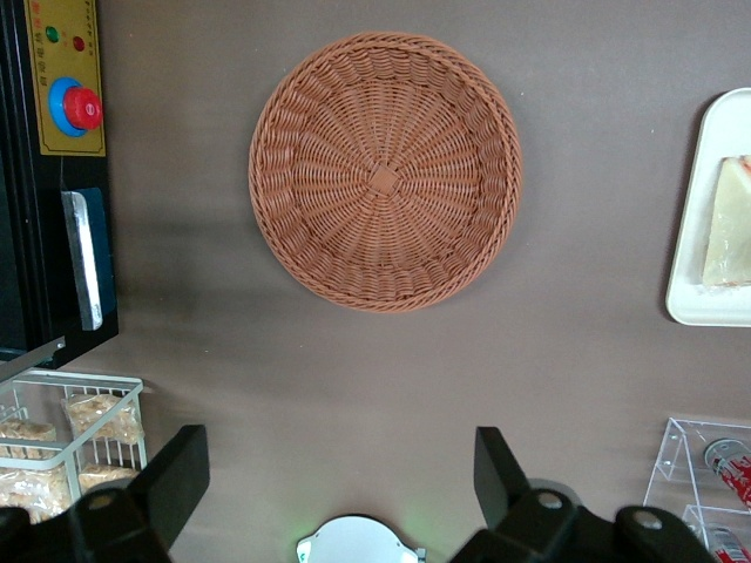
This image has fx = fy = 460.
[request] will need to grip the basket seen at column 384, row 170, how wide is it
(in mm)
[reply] 292 millimeters
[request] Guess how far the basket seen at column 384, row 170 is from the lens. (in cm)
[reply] 52.2 centimeters
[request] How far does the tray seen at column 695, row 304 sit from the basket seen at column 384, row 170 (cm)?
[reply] 40.8 centimeters
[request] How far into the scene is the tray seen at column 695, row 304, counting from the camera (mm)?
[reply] 547 millimeters
